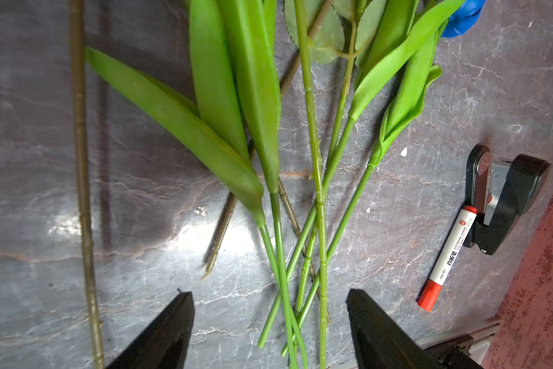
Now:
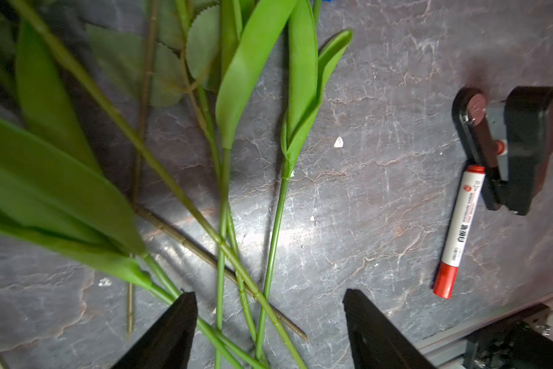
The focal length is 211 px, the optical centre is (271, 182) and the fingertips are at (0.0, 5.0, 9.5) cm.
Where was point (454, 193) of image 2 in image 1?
[451, 225]
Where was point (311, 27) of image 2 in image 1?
[431, 50]
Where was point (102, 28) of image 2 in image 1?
out of view
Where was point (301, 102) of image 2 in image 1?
[405, 106]
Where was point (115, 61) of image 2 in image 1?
[296, 3]
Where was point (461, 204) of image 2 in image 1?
[455, 234]
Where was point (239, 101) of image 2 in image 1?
[381, 84]
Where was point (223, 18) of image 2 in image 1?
[387, 11]
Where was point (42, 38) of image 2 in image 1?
out of view
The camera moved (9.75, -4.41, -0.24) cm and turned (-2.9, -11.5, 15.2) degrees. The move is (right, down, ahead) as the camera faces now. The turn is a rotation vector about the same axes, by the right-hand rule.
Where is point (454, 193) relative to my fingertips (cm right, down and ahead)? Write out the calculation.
In image 1: (451, 225)
Lens distortion: small
Corrected for the turn = (451, 225) rotated by (2.9, 11.5, -15.2) degrees = (545, 157)
Shift in x = 545 − 454 = 91 px
Pixels from centre = 545 − 271 = 274 px
Depth = (focal length × move right − pixels from centre × move ahead) / shift = (211 × 9.75 − 274 × (-0.24)) / 91 = (2057.25 − (-65.76)) / 91 = 2123.01 / 91 = 23.3 cm
Right of the camera = (x − centre x) × depth / focal length = (454 − 271) × 23.3 / 211 = 20.2 cm
Down from the camera = (y − centre y) × depth / focal length = (193 − 182) × 23.3 / 211 = 1.2 cm
Offset = (right, down, depth) − fingertips = (20.2, 1.2, 23.3) − (0.0, 5.0, 9.5) = (20.2, -3.8, 13.8) cm
Would the fingertips close on that exact spot? no
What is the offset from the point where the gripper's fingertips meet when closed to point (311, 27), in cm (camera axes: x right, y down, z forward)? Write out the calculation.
In image 1: (431, 50)
Lens distortion: small
Corrected for the turn = (431, 50) rotated by (2.9, 11.5, -15.2) degrees = (464, -45)
Shift in x = 464 − 311 = 153 px
Pixels from centre = 464 − 271 = 193 px
Depth = (focal length × move right − pixels from centre × move ahead) / shift = (211 × 9.75 − 193 × (-0.24)) / 153 = (2057.25 − (-46.32)) / 153 = 2103.57 / 153 = 13.7 cm
Right of the camera ≈ 2.7 cm
Down from the camera ≈ -9.4 cm
Offset = (right, down, depth) − fingertips = (2.7, -9.4, 13.7) − (0.0, 5.0, 9.5) = (2.7, -14.4, 4.2) cm
Would the fingertips close on that exact spot? no
